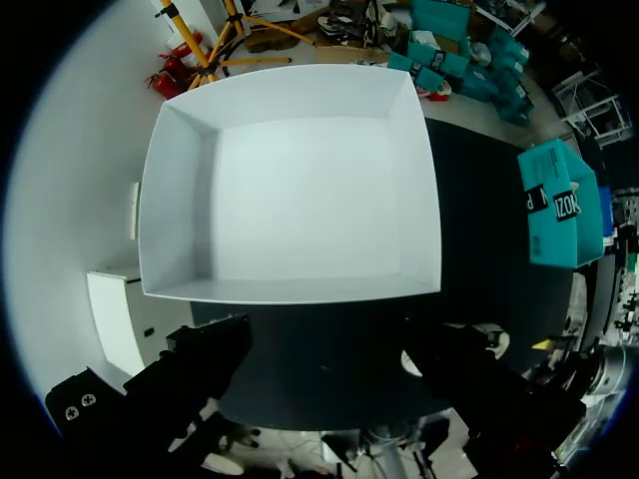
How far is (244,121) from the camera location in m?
0.325

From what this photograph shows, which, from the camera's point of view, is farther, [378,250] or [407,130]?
[378,250]

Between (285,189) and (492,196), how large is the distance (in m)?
0.435

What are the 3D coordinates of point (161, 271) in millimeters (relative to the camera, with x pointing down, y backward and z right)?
(40, -246, -247)

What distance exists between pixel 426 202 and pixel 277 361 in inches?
14.36

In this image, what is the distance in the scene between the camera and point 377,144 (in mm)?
341

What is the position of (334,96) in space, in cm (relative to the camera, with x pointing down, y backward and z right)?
(-23.7, -27.5, 1.5)

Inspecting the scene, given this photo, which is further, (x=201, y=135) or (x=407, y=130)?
(x=201, y=135)

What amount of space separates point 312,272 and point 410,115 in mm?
286

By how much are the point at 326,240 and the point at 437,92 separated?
1.415 meters

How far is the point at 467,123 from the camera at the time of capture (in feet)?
3.632

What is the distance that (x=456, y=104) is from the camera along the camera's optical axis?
3.635 feet

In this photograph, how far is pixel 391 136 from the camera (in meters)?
0.317

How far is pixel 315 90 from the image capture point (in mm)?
257

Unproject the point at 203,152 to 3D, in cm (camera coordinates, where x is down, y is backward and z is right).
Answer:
(-18.7, -34.1, -24.4)

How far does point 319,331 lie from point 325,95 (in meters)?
0.395

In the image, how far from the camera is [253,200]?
13.49 inches

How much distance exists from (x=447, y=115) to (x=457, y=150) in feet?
3.996

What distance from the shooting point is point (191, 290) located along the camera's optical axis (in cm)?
24.5

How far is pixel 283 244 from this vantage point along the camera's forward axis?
34.4 centimetres
